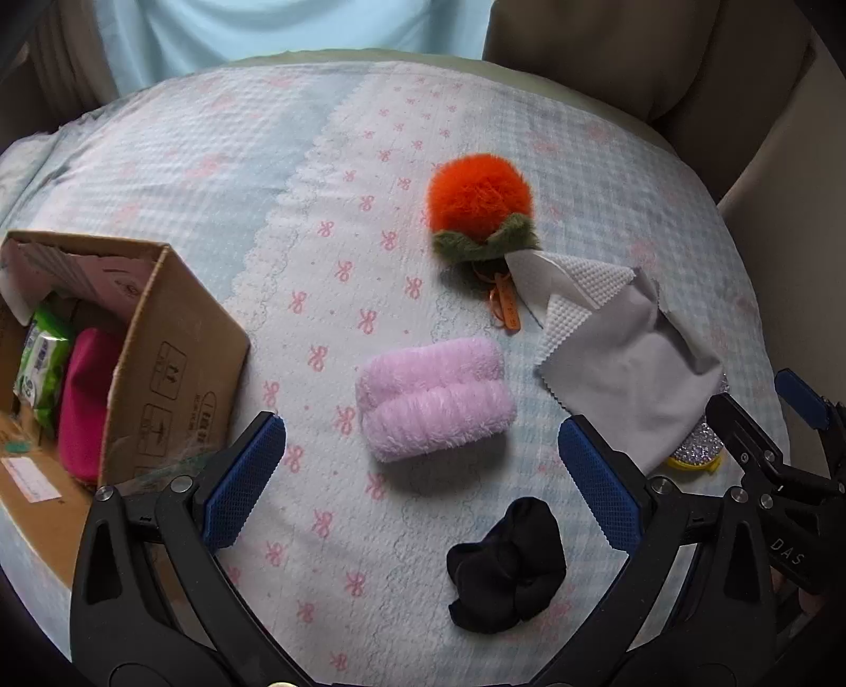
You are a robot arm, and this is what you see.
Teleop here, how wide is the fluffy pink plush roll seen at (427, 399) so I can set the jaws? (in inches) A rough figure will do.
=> 2 in.
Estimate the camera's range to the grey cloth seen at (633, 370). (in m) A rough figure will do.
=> 0.19 m.
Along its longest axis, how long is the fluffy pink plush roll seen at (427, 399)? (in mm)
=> 70 mm.
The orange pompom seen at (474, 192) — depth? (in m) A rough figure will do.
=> 0.18 m.
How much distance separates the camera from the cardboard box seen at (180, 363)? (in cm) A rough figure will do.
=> 11 cm.
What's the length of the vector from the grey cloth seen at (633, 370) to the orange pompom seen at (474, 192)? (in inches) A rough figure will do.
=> 6 in.
